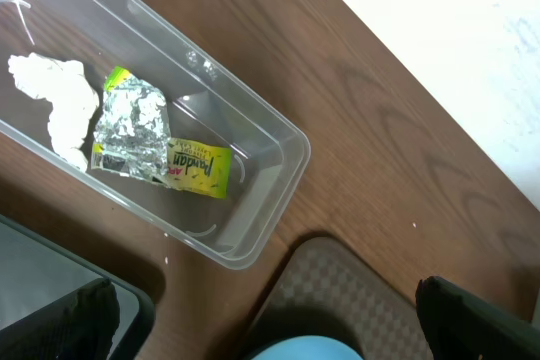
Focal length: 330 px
> If I add a logo on one half, which half makes it overlap the silver wrapper, right or left?
Options: left | right
left
> Hooking the silver wrapper and towing it rightward across the picture would take it which way, toward the centre or away from the centre?
Options: away from the centre | toward the centre
toward the centre
